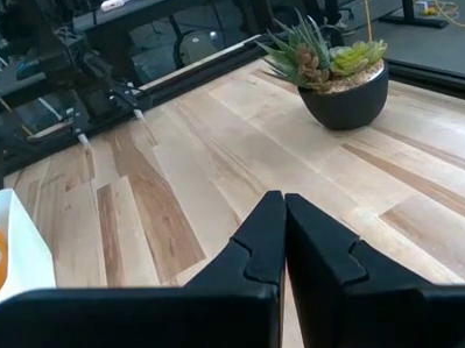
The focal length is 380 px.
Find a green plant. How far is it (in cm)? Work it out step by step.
Location: (356, 57)
Edge pixels: (330, 65), (384, 51)
Apparent span = sqrt((384 - 330)^2 + (65 - 51)^2) = 56 px
Physical span: about 5.9 cm
Depth = focal length * physical span / apparent span = 380 * 5.9 / 56 = 40.0 cm
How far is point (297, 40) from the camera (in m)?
0.42
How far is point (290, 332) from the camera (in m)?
0.24
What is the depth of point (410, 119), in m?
0.41
